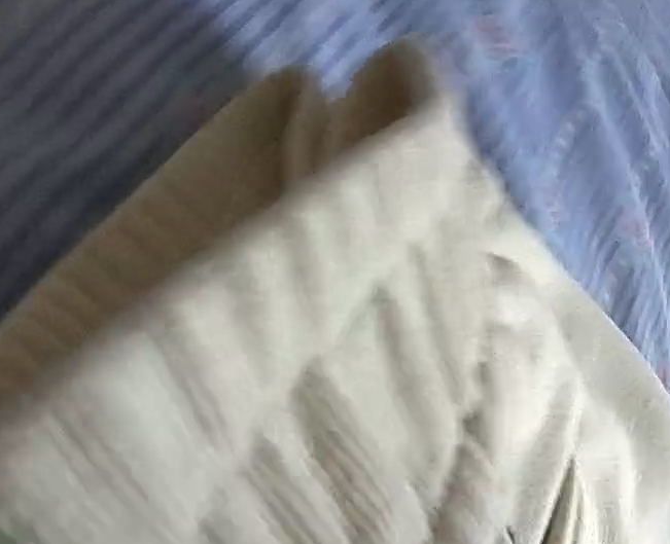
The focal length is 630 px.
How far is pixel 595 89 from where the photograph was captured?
10.51 inches

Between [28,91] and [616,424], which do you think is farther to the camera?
[616,424]

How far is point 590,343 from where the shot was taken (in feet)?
0.61

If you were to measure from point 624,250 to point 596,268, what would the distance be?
30 mm

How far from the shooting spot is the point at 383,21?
0.18 metres

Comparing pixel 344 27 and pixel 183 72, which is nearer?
pixel 183 72

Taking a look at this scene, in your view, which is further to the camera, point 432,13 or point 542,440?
point 432,13

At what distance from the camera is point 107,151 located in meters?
0.12

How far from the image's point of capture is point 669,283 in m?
0.26

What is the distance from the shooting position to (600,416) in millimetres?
181

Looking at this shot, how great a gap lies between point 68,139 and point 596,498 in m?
0.17

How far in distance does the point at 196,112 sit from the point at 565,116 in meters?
0.16

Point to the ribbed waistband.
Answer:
[241, 477]

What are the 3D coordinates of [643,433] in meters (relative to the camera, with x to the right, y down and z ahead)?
(0.107, 0.054, 0.196)

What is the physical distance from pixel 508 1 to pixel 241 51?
0.14 m

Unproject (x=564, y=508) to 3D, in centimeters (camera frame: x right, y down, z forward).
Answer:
(6.1, 6.2, 15.3)

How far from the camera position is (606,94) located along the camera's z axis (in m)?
0.28

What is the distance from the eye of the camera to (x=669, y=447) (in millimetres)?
206
